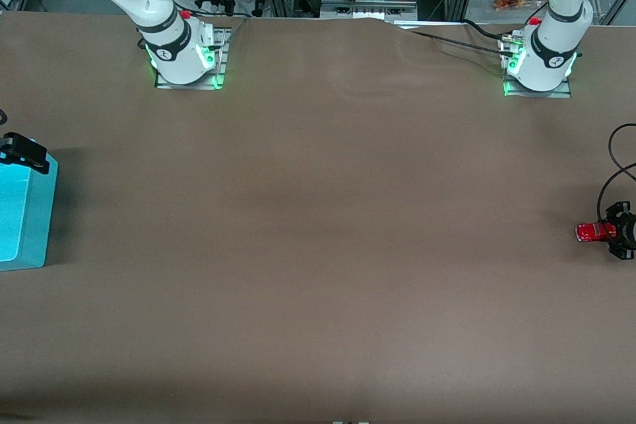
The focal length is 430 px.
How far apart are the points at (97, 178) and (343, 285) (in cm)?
72.7
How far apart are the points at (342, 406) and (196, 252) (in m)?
0.522
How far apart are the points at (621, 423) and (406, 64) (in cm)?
105.7
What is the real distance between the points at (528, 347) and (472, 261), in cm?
23.8
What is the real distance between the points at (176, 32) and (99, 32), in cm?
38.5
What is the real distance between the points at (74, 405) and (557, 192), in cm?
128.7
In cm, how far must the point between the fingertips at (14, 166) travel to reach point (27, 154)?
10.2
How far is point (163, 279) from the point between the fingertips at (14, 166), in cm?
44.6
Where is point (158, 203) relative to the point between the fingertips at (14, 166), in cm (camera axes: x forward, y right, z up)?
45.0, 2.1, -2.2
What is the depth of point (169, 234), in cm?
111.0
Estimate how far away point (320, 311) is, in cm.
105.0
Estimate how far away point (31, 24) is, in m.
1.328
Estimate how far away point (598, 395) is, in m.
0.985
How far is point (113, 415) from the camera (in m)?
0.970
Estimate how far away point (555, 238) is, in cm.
110.4
